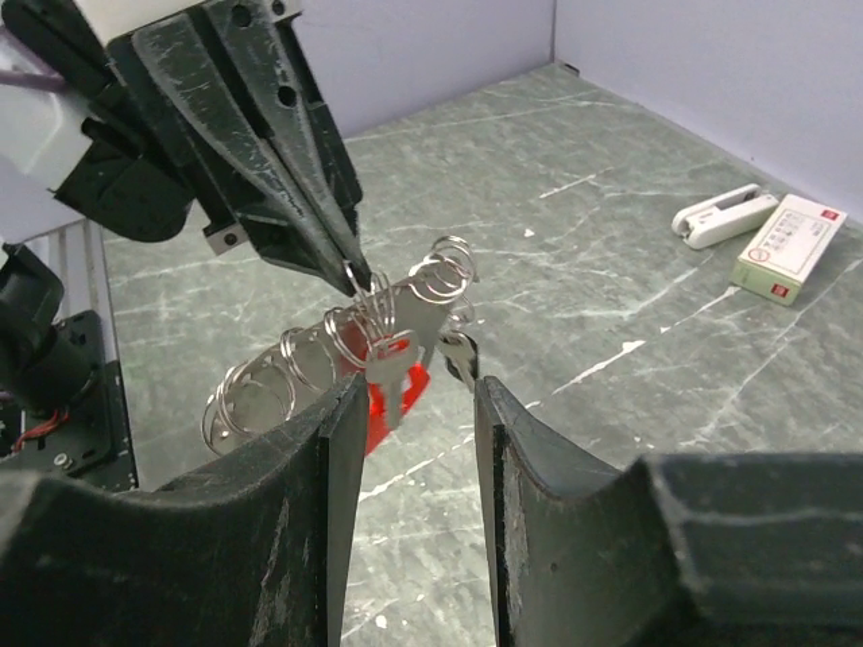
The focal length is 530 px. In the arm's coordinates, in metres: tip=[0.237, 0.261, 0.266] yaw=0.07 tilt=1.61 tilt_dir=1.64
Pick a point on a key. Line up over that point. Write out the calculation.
Key: at (394, 356)
Spot straight below the gripper: (480, 610)
Offset right in the image ≈ -0.019 m
Offset up in the image ≈ 0.039 m
Image right, in the arm's axes = (cos(yaw), sin(yaw)) = (cos(0.07), sin(0.07)) = (0.998, 0.070)
Image up, in the arm's axes = (-sin(yaw), cos(yaw)) = (-0.070, 0.998)
Move = offset right × image right + offset up × image up = -0.019 × (0.998, 0.070) + 0.039 × (-0.070, 0.998) = (-0.022, 0.038) m
Target = tip + move = (0.237, 0.261) + (-0.022, 0.038) = (0.215, 0.299) m
Distance to move = √((-0.022)² + 0.038²) = 0.044 m
Lined up before the move (within 0.02 m)? 0.044 ≥ 0.02, so no
